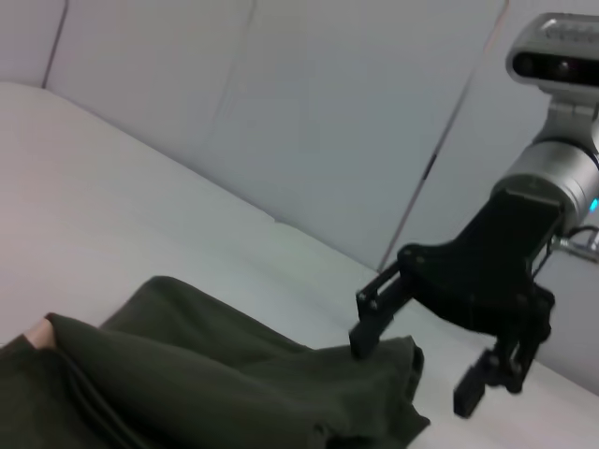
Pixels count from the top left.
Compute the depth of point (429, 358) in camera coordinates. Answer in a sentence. Along the camera's viewing axis, point (429, 358) is 61.8 centimeters out.
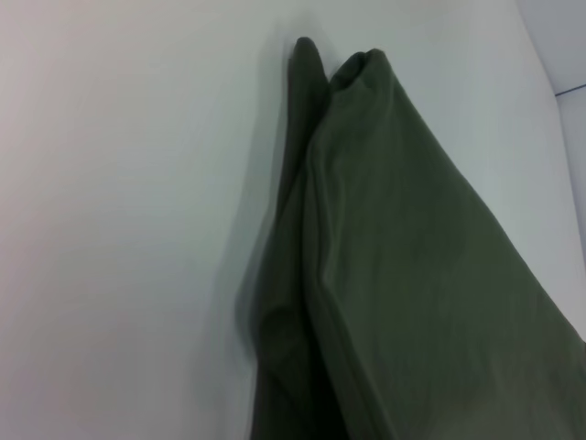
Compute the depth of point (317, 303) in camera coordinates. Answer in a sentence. Along the camera's viewing axis, point (317, 303) is 20.1 centimeters out.
